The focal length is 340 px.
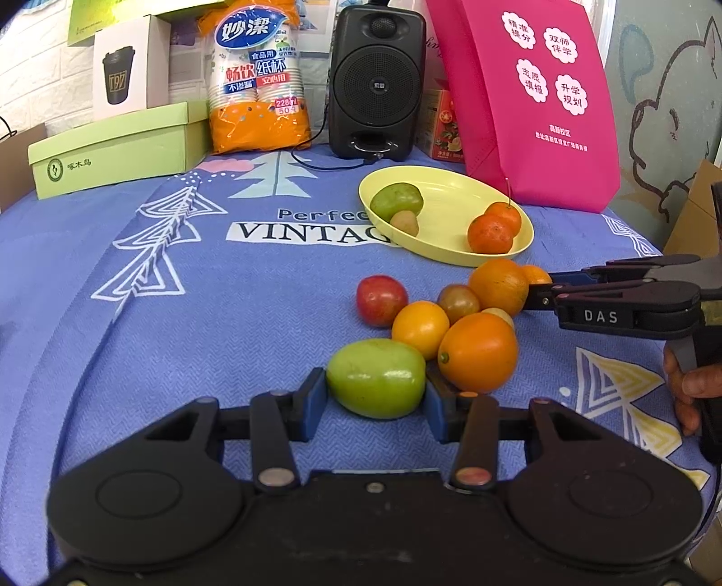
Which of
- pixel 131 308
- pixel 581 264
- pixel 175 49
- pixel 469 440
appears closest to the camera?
pixel 469 440

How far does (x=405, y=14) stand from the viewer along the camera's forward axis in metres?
0.33

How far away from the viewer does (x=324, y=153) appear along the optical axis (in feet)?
1.52

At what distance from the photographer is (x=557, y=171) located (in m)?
0.41

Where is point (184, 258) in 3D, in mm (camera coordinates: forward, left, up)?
(234, 148, 31)

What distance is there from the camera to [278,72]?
1.267 feet

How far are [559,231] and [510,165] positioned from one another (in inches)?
4.01

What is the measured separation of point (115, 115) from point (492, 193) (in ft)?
1.73

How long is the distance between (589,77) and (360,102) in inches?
15.89

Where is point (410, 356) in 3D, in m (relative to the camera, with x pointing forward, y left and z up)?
(0.140, -0.016, -0.025)

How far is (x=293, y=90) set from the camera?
0.41m

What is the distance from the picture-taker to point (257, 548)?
0.134ft

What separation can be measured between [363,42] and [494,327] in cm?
40.6

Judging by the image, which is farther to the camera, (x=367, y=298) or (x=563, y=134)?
(x=563, y=134)

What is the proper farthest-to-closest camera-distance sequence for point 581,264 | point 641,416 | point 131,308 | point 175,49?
point 175,49, point 581,264, point 131,308, point 641,416

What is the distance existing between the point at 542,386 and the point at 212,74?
1.740 ft

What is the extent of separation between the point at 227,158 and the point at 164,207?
157mm

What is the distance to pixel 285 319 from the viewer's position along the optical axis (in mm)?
202

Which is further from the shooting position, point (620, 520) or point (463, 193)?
point (463, 193)

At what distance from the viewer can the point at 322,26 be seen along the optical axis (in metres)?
0.41

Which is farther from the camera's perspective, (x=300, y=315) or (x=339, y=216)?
(x=339, y=216)

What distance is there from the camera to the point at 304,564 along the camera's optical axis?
0.04 m

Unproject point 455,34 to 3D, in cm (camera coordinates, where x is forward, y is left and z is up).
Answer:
(35.5, -11.7, 37.0)
